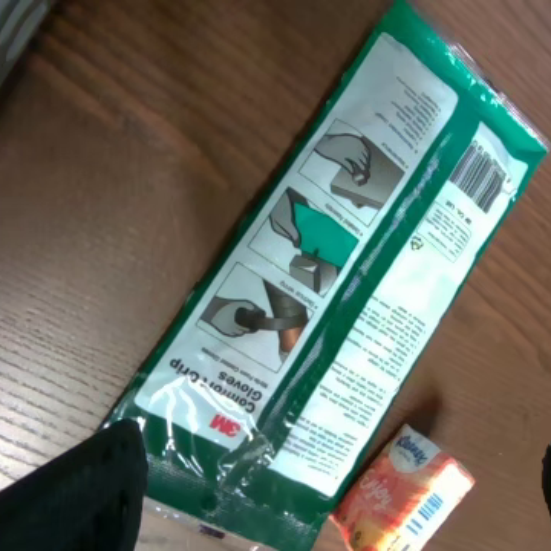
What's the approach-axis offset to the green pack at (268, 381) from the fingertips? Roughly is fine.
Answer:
Close to 0.14 m.
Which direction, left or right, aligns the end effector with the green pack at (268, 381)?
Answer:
Pretty sure it's left.
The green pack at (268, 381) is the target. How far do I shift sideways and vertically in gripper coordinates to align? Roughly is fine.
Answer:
Move the gripper 0.04 m left and 0.10 m down.
